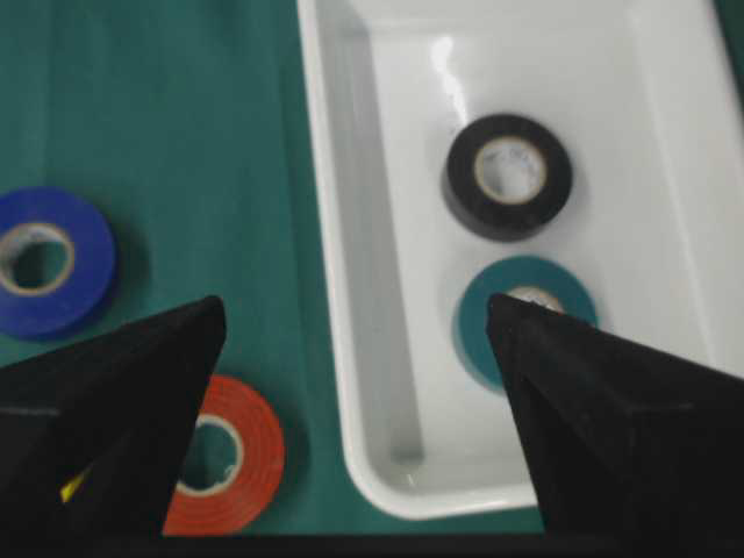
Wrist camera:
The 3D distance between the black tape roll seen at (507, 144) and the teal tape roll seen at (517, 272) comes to 3 inches.
